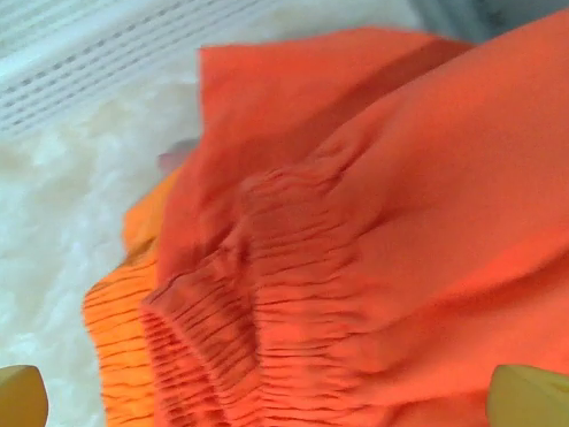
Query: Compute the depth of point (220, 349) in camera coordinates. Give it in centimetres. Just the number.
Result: 17.8
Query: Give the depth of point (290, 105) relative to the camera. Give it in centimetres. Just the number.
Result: 24.0
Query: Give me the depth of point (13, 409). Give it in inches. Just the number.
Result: 3.1
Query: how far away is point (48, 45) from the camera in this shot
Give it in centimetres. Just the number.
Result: 24.1
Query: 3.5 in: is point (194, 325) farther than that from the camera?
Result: yep
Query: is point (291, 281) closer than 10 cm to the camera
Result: nope
